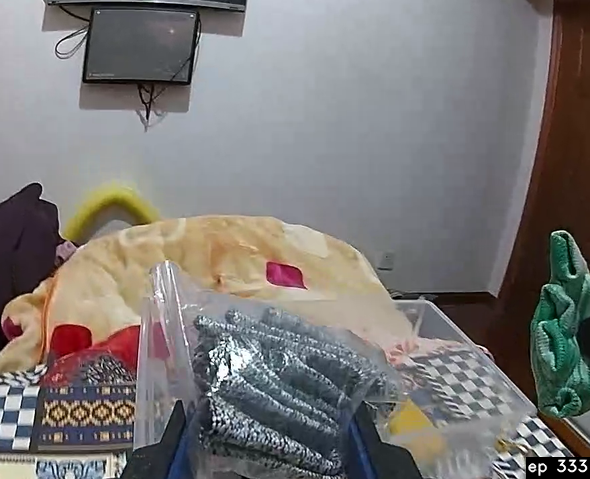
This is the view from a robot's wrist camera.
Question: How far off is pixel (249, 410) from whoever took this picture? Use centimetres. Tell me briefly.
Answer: Roughly 10 centimeters.

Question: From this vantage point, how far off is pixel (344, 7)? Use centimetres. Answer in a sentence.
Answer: I'd say 157 centimeters.

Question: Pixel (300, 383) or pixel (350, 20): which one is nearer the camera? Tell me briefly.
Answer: Looks like pixel (300, 383).

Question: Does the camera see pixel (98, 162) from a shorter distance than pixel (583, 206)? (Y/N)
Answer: Y.

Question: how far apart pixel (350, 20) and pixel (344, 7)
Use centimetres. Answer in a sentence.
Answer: The distance is about 6 centimeters.

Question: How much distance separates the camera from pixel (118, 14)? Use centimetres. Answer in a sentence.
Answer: It's roughly 122 centimeters from the lens.

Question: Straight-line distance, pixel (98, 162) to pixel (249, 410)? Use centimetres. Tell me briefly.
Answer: Close to 155 centimeters.

